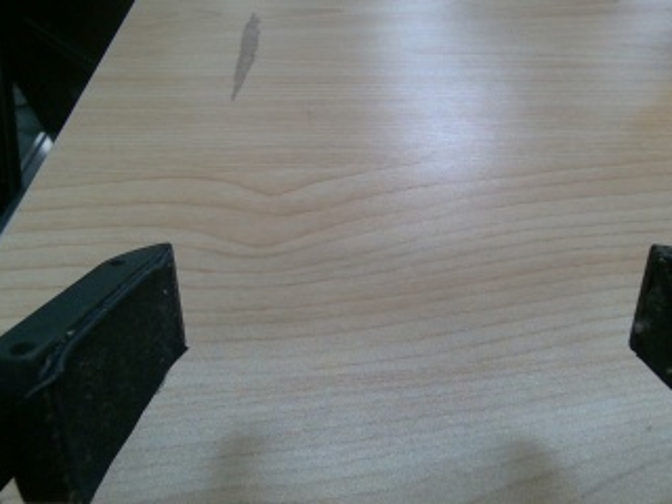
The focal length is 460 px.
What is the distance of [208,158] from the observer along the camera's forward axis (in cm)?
19.9

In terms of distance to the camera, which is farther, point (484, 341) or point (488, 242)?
point (488, 242)

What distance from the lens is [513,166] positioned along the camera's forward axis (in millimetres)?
192

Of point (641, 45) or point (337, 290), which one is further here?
point (641, 45)

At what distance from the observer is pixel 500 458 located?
0.12m

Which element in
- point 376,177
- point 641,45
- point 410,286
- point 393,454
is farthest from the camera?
point 641,45

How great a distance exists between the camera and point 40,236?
0.565 feet

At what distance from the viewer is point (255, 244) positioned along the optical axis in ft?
0.55

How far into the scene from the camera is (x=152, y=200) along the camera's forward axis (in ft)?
0.60

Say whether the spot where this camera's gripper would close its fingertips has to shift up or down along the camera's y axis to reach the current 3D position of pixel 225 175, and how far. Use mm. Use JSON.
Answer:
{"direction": "up", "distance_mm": 39}

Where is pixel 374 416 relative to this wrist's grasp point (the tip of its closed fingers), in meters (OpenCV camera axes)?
(-0.005, 0.039, 0.014)

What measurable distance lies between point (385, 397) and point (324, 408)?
17 millimetres

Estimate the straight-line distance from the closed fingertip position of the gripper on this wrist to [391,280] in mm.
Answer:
44

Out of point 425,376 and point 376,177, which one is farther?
point 376,177

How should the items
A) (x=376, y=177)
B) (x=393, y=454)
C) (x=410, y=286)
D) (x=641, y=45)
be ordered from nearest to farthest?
(x=393, y=454) < (x=410, y=286) < (x=376, y=177) < (x=641, y=45)

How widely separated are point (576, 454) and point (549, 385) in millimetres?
19

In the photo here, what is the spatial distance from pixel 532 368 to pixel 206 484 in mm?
96

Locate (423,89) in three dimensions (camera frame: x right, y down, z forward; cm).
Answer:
(4.6, -8.5, 23.4)

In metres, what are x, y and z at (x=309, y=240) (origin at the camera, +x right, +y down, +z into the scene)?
(-0.009, -0.004, 0.168)

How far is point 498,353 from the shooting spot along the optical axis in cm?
13.6

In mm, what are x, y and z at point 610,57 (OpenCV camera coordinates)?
(158, -112, 252)

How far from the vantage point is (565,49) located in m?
0.26

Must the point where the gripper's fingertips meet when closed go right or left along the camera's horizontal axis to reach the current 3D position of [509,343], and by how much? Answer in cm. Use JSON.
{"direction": "right", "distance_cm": 3.8}

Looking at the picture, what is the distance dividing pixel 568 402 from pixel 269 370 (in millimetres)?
86

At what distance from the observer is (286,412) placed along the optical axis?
0.13 m

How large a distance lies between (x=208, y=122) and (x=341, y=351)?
5.31 inches
